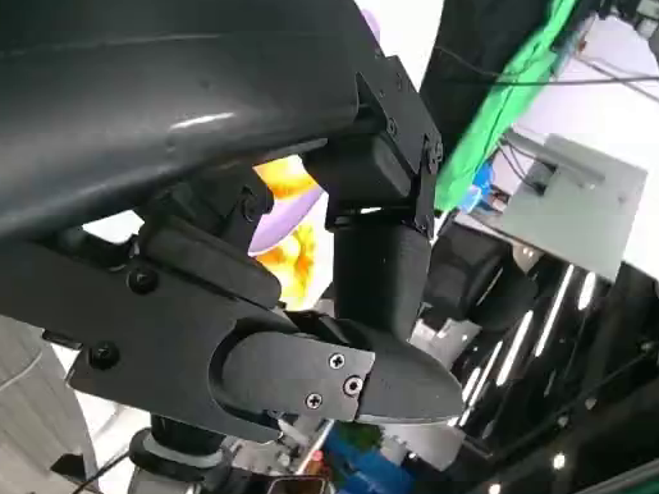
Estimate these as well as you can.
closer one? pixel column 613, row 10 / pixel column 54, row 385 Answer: pixel column 613, row 10
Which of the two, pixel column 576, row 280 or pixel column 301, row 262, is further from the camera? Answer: pixel column 576, row 280
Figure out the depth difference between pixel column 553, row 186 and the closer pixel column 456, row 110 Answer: about 0.54 m
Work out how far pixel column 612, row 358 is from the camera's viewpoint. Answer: about 3.78 m
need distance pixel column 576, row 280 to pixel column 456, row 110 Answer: about 4.43 m
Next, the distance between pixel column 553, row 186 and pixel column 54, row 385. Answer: about 1.70 m
